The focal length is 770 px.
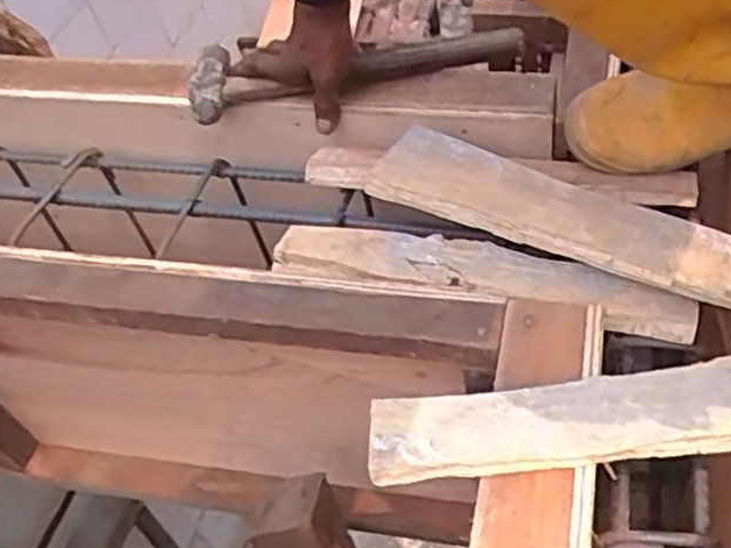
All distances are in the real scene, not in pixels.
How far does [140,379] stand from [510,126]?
445 millimetres

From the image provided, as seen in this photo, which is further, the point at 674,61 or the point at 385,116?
the point at 385,116

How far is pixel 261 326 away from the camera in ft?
1.948

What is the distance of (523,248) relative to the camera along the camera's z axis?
0.632m

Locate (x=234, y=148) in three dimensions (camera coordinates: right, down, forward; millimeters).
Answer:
(-129, -127, 791)

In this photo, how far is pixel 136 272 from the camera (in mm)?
644

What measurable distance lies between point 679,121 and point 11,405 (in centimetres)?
78.0

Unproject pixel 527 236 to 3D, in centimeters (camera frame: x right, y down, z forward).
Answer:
(12.8, -2.9, 59.7)

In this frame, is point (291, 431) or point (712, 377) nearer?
point (712, 377)

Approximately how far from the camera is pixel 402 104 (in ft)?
2.376

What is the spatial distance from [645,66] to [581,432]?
10.80 inches

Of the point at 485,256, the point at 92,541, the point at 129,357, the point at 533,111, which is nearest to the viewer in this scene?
the point at 485,256

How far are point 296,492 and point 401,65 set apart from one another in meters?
0.403

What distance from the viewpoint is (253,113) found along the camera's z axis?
2.453 ft

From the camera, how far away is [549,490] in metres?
0.471

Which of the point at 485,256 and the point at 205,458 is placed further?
the point at 205,458

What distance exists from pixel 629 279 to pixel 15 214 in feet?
2.489

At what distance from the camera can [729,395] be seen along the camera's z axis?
47.0 cm

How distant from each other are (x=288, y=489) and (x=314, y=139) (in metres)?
0.326

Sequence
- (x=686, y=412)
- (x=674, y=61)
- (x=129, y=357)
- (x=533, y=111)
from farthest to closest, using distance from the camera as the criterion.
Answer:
(x=129, y=357), (x=533, y=111), (x=674, y=61), (x=686, y=412)

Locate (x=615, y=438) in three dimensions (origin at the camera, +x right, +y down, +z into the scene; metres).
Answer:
(0.156, 0.103, 0.470)

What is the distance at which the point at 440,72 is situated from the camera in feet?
2.391

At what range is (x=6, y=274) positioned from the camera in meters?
0.673
